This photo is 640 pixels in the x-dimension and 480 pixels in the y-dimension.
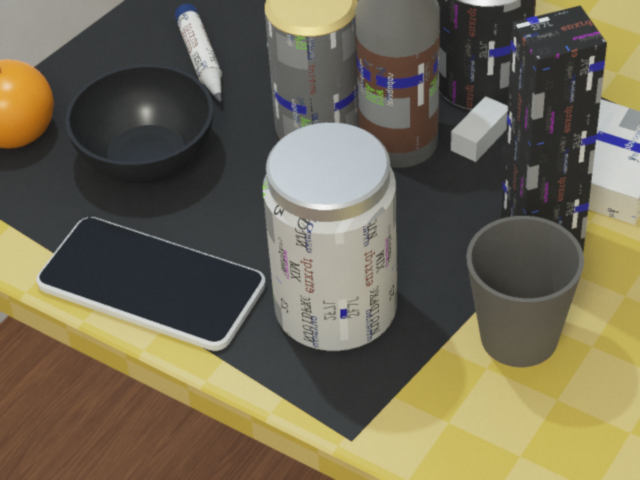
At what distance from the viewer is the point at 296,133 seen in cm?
101.7

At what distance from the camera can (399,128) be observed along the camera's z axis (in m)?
1.161

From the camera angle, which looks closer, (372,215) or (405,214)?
(372,215)

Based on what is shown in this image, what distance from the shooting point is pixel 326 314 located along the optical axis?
3.411 feet

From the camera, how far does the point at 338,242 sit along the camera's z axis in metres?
0.990

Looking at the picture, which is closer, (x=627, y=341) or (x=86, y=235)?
(x=627, y=341)

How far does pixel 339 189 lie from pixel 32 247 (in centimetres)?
27.9

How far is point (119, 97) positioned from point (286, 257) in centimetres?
27.2

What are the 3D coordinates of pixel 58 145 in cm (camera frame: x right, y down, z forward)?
(-19.9, -7.2, 122.3)

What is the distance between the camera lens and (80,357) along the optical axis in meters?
1.885

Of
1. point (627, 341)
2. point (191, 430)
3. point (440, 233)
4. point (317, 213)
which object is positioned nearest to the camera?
point (317, 213)

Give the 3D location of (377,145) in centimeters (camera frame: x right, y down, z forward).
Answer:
(3.6, -5.9, 100.6)

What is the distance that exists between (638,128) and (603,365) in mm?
203

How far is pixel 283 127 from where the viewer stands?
3.920 ft

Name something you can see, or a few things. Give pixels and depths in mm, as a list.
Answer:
- cup (523,272): 1069 mm
- box (553,118): 1011 mm

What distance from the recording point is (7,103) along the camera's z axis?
46.37 inches

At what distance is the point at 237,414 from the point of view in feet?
3.454

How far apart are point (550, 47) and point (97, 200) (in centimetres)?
37.7
